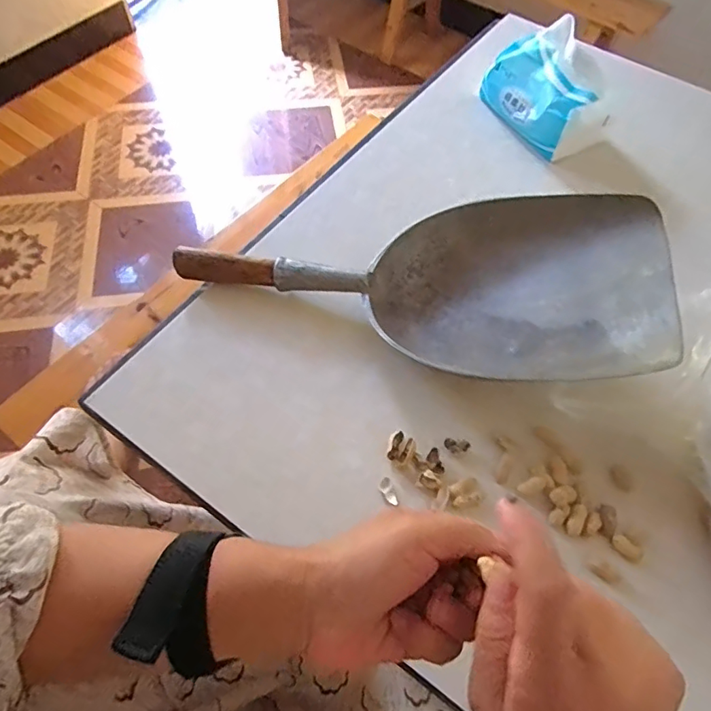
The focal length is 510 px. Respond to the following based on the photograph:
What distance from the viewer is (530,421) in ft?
1.390

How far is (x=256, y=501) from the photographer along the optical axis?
398mm

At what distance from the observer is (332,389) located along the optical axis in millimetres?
438

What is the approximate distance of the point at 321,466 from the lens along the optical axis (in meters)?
0.411

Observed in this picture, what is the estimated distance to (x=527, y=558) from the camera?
207 mm

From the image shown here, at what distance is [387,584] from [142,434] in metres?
0.265

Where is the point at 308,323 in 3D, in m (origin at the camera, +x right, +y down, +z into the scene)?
(-0.042, -0.029, 0.461)

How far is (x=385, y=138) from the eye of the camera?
0.597m

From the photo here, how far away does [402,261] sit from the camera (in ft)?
1.591

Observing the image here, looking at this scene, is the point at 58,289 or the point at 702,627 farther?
the point at 58,289

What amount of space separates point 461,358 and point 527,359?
0.181ft

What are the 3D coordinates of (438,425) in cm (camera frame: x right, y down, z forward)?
(6.9, 5.8, 42.1)

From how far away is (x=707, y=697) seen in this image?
33.9 cm

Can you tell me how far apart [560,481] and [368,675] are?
1.130ft

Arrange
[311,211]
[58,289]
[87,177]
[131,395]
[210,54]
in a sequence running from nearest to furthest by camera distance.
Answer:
[131,395], [311,211], [58,289], [87,177], [210,54]

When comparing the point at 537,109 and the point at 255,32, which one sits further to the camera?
the point at 255,32

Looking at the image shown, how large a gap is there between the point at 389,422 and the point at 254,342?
0.140m

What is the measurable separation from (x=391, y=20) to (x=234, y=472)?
5.548 feet

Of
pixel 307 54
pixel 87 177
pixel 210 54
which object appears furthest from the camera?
pixel 210 54

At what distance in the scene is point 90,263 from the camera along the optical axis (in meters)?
1.322

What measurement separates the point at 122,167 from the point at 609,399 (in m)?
1.465

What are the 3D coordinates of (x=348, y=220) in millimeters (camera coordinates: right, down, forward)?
(-8, -143, 535)

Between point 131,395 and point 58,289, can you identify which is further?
point 58,289
